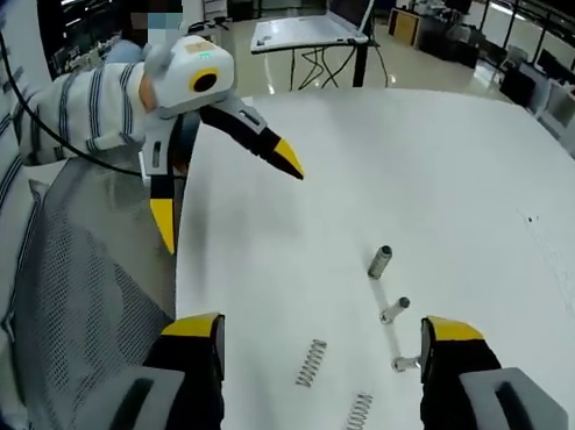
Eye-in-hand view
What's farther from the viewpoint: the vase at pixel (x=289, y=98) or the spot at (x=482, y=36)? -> Not in the image
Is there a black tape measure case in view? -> No
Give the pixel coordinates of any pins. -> (x=381, y=262)
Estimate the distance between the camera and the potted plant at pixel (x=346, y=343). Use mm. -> Not visible
